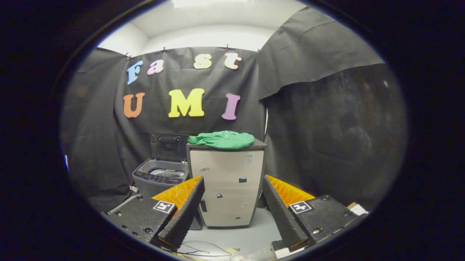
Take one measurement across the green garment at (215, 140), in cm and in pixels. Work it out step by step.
Physical size ≈ 31.8 cm
Edge pixels: (187, 140), (254, 140)
Size in pixels = 254 - 187 = 67 px
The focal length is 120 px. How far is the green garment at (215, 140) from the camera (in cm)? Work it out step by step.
Distance = focal length * physical size / size in pixels = 120 * 31.8 / 67 = 57.0 cm
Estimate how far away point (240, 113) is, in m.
1.185
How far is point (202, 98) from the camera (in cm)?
107.0
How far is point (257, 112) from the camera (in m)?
1.159
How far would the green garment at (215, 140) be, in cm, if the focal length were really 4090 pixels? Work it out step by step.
Distance = focal length * physical size / size in pixels = 4090 * 31.8 / 67 = 1941.2 cm
